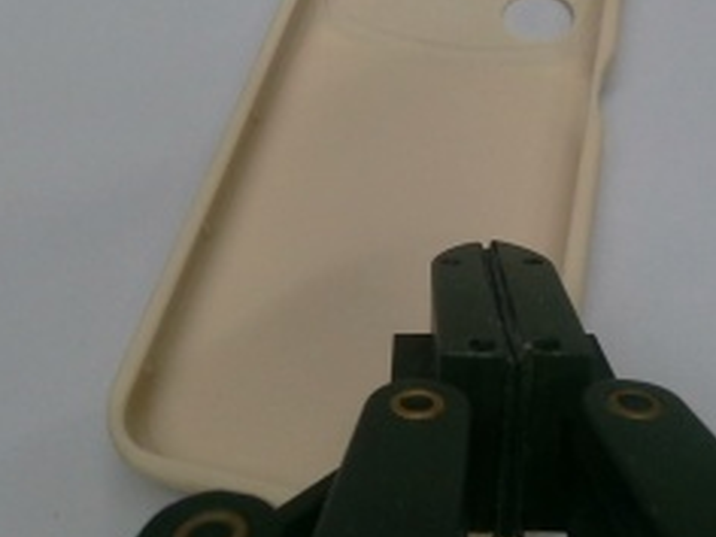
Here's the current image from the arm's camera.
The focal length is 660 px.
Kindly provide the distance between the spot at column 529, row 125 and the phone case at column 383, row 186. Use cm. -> About 4 centimetres
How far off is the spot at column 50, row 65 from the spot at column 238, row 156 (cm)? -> About 6 centimetres
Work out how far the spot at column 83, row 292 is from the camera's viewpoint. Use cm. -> About 15 centimetres
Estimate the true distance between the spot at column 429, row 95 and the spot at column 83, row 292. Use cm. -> About 9 centimetres
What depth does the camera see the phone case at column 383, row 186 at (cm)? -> About 15 centimetres
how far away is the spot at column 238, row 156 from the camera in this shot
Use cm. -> About 16 centimetres
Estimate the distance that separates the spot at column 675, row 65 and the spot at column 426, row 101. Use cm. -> About 6 centimetres
